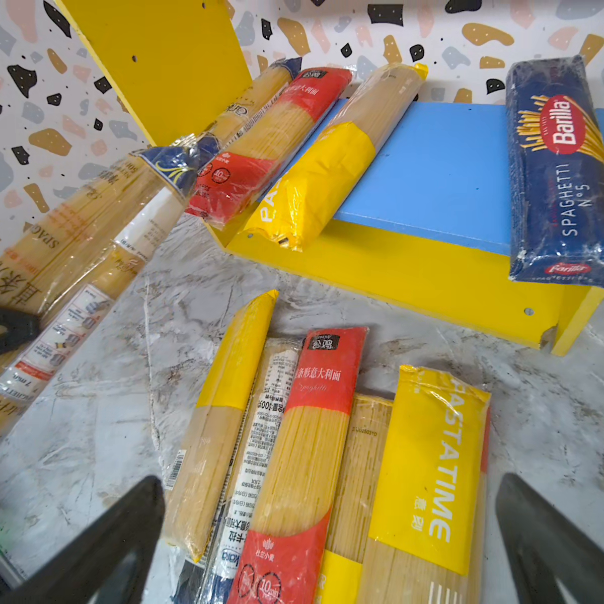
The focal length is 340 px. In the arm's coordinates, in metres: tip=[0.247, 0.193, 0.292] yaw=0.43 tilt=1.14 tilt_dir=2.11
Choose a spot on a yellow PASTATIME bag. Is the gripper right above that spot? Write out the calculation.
Yellow PASTATIME bag: at (303, 202)
Where the gripper would land: (396, 546)
Gap right in the picture ≈ -0.046 m
Gap up in the picture ≈ 0.249 m
Picture right, in the arm's axes = (cos(yaw), sin(yaw)) = (cos(0.43), sin(0.43)) = (0.909, 0.417)
Picture up, in the arm's axes = (-sin(yaw), cos(yaw)) = (-0.417, 0.909)
Move = gap right · picture right + gap up · picture up = -0.046 · (0.909, 0.417) + 0.249 · (-0.417, 0.909) = (-0.146, 0.207) m
Goal = tip + move = (0.247, 0.193) + (-0.146, 0.207) = (0.101, 0.400) m
Distance to move = √((-0.146)² + 0.207²) = 0.253 m
Lined up (within 0.02 m)? 0.253 ≥ 0.02, so no
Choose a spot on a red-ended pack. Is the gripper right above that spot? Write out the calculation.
Red-ended pack: at (242, 170)
Where the gripper would land: (396, 546)
Gap right in the picture ≈ -0.119 m
Gap up in the picture ≈ 0.323 m
Picture right, in the arm's axes = (cos(yaw), sin(yaw)) = (cos(0.43), sin(0.43)) = (0.909, 0.417)
Picture up, in the arm's axes = (-sin(yaw), cos(yaw)) = (-0.417, 0.909)
Move = gap right · picture right + gap up · picture up = -0.119 · (0.909, 0.417) + 0.323 · (-0.417, 0.909) = (-0.243, 0.244) m
Goal = tip + move = (0.247, 0.193) + (-0.243, 0.244) = (0.004, 0.437) m
Distance to move = √((-0.243)² + 0.244²) = 0.344 m
Lined up (within 0.02 m)? 0.344 ≥ 0.02, so no
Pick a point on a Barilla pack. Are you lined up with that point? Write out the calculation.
Barilla pack: at (568, 244)
Where the gripper would land: (396, 546)
Gap right in the picture ≈ 0.145 m
Gap up in the picture ≈ 0.148 m
Picture right, in the arm's axes = (cos(yaw), sin(yaw)) = (cos(0.43), sin(0.43)) = (0.909, 0.417)
Picture up, in the arm's axes = (-sin(yaw), cos(yaw)) = (-0.417, 0.909)
Move = gap right · picture right + gap up · picture up = 0.145 · (0.909, 0.417) + 0.148 · (-0.417, 0.909) = (0.070, 0.195) m
Goal = tip + move = (0.247, 0.193) + (0.070, 0.195) = (0.317, 0.388) m
Distance to move = √(0.070² + 0.195²) = 0.207 m
Lined up (within 0.02 m)? 0.207 ≥ 0.02, so no
